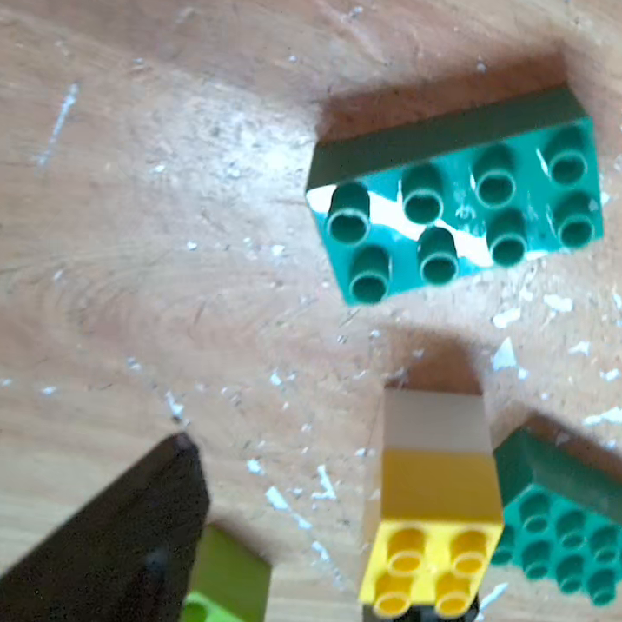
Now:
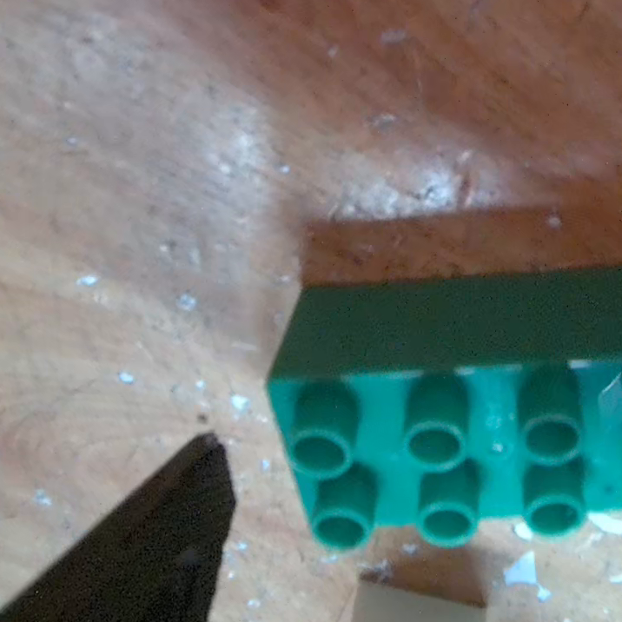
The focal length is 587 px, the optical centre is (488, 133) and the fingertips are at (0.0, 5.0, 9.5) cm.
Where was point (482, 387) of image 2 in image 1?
[448, 170]
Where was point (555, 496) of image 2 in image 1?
[507, 234]
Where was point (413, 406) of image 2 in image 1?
[405, 184]
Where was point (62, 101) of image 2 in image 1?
[131, 31]
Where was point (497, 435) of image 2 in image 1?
[463, 205]
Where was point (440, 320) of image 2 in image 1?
[414, 138]
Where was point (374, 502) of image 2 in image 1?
[388, 268]
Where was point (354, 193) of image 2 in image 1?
[341, 68]
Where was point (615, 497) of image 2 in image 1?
[548, 240]
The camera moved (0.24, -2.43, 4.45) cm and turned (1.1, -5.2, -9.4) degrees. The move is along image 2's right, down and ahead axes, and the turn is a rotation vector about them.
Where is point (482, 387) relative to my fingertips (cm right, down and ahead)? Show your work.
Match in image 1: (448, 170)
Lens distortion: small
Corrected for the turn = (448, 170) rotated by (-1.1, 5.2, 9.4) degrees = (495, 179)
Disparity in y = 179 - 387 = -208 px
Pixels from centre = 179 - 133 = 46 px
Depth = (focal length * move down - pixels from centre * move ahead) / disparity = (587 * (-2.43) - 46 * 4.45) / (-208) = (-1426.41 - 204.7) / (-208) = -1631.11 / (-208) = 7.8 cm
Right of the camera ≈ -0.1 cm
Down from the camera ≈ 3.2 cm
From the fingertips = (right, down, depth) - fingertips = (-0.1, 3.2, 7.8) - (0.0, 5.0, 9.5) = (-0.1, -1.8, -1.7) cm
Would closing now pinch that exact spot? no
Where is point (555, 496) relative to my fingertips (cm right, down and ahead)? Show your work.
Match in image 1: (507, 234)
Lens distortion: small
Corrected for the turn = (507, 234) rotated by (-1.1, 5.2, 9.4) degrees = (543, 252)
Disparity in y = 252 - 496 = -244 px
Pixels from centre = 252 - 133 = 119 px
Depth = (focal length * move down - pixels from centre * move ahead) / disparity = (587 * (-2.43) - 119 * 4.45) / (-244) = (-1426.41 - 529.55) / (-244) = -1955.96 / (-244) = 8.0 cm
Right of the camera ≈ 0.9 cm
Down from the camera ≈ 4.7 cm
From the fingertips = (right, down, depth) - fingertips = (0.9, 4.7, 8.0) - (0.0, 5.0, 9.5) = (0.9, -0.3, -1.5) cm
Would closing now pinch that exact spot? maybe
